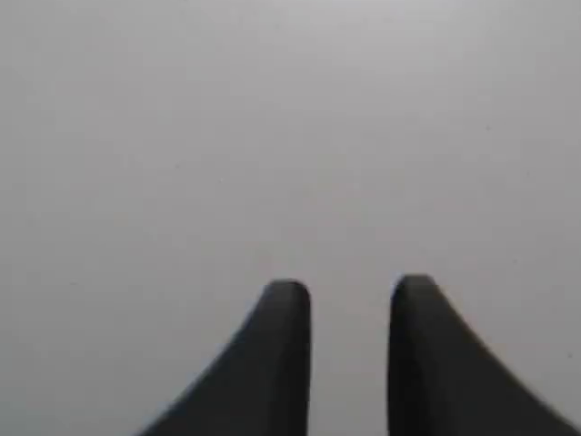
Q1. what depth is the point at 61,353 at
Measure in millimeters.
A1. 237 millimetres.

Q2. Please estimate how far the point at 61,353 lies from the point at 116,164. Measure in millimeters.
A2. 54 millimetres.

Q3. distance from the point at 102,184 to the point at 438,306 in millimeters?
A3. 149 millimetres.

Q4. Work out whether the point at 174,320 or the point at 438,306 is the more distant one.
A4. The point at 174,320.

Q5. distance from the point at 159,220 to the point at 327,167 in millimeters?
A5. 50 millimetres.

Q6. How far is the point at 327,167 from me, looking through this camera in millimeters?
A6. 235 millimetres.

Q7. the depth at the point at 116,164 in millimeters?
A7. 236 millimetres.

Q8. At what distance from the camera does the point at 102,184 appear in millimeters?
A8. 236 millimetres.

